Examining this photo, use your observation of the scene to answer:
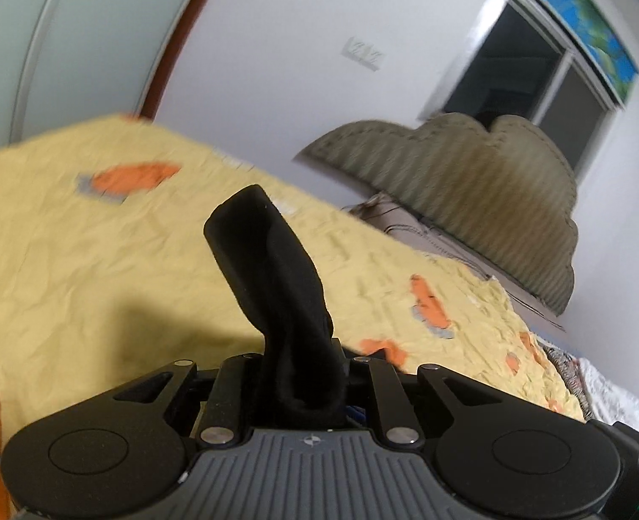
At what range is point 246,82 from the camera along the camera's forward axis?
3.970 feet

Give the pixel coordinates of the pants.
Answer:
(273,282)

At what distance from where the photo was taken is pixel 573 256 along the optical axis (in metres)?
1.669

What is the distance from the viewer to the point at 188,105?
4.070ft

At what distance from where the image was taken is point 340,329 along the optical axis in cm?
39.5

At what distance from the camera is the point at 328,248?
0.575 m

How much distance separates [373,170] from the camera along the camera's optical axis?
1.395 meters

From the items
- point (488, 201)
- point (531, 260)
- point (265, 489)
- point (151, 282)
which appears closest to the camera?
point (265, 489)

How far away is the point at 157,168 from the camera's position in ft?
1.598

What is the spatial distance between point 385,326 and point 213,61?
1338mm

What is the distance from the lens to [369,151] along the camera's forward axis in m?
1.352

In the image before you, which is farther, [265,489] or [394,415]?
[394,415]

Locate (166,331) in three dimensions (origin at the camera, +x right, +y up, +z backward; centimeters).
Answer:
(-13.8, -6.4, -25.3)

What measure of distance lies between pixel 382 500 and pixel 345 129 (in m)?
1.411

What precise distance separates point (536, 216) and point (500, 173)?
39.7 centimetres

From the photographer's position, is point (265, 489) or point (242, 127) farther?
point (242, 127)

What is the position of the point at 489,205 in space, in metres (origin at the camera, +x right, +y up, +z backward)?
(0.900, 0.291, -1.467)

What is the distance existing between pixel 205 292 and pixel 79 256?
146mm
